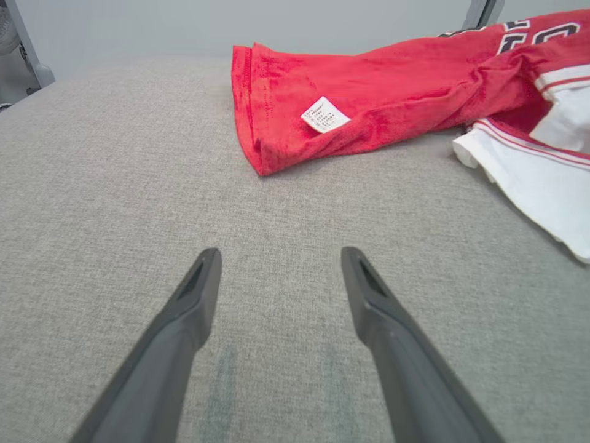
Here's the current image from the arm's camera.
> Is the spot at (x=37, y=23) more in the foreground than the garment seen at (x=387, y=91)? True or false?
False.
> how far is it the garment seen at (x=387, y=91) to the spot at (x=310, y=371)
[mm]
219 millimeters.
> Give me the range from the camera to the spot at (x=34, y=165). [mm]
209 millimeters.
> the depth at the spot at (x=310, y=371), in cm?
13.2 centimeters.
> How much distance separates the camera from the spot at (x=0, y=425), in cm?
11.5 centimeters.
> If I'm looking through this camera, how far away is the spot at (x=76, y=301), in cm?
14.4 centimeters.
